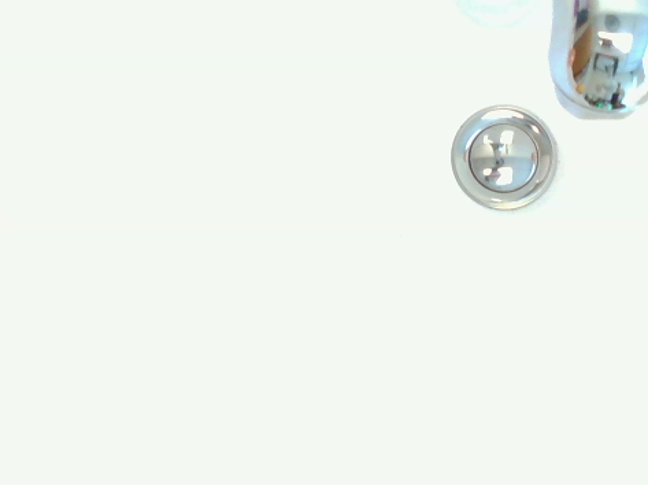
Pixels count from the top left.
Locate the drain and estimate the distance from the camera (millimetres). It may not be in the frame, in which case answer "N/A".

(503, 156), 468 mm

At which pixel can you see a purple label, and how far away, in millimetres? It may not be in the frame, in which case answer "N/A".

N/A

At which pixel can you see the spout, and how far away, in millimetres? It may not be in the frame, in which case answer "N/A".

(604, 10), 425 mm

